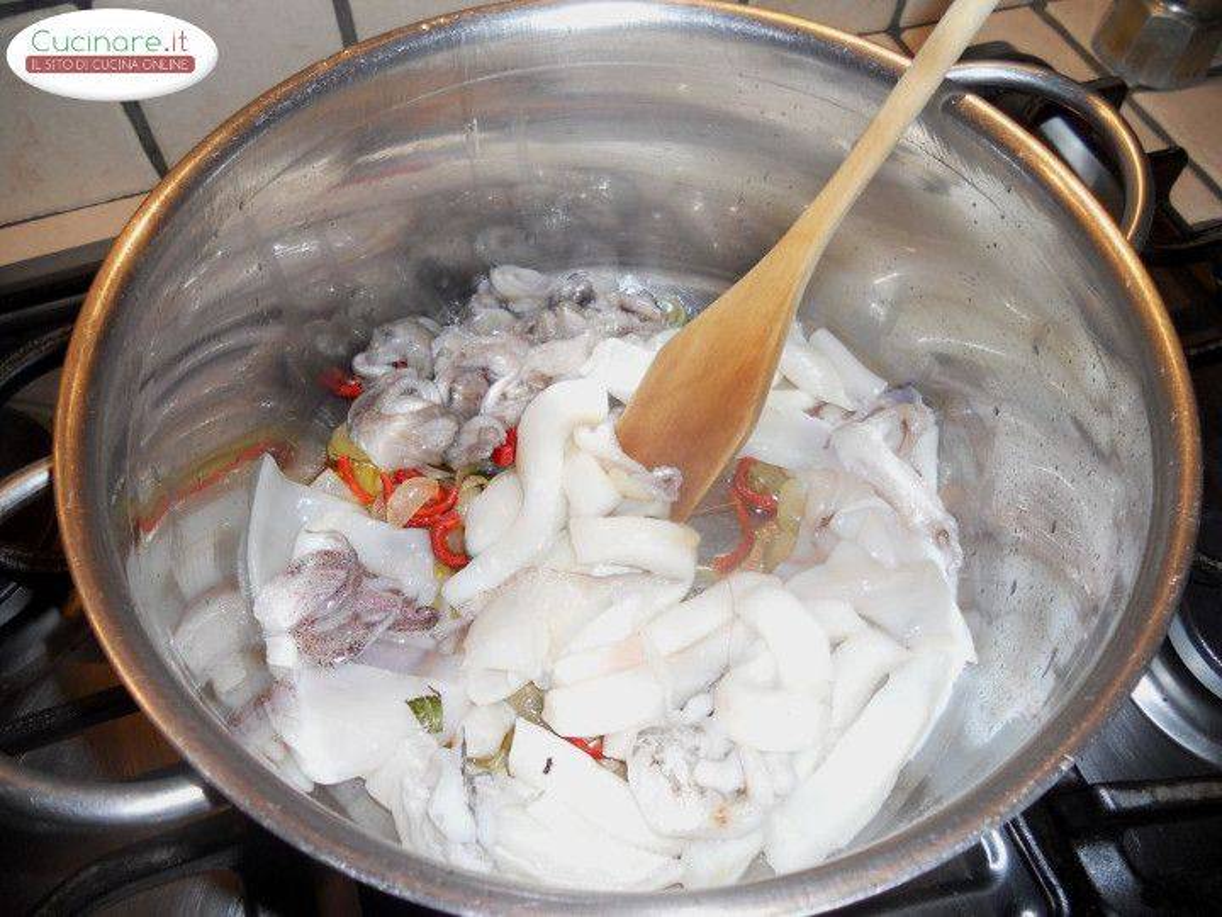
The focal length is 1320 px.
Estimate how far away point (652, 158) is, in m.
0.405
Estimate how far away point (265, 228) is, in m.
0.364
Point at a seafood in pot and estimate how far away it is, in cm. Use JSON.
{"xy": [598, 605], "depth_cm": 37.4}
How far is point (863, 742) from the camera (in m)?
0.347
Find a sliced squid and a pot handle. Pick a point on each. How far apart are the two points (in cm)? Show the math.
Sliced squid: at (535, 484), depth: about 38.7 cm
Pot handle: at (1088, 114), depth: about 36.1 cm
Gap across the image: about 18.3 cm
Depth gap = 38.7 - 36.1 = 2.6 cm
Distance = sqrt(gap across the image^2 + depth gap^2) = sqrt(18.3^2 + 2.6^2) = 18.5 cm
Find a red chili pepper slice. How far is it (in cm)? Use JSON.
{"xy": [744, 540], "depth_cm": 41.5}
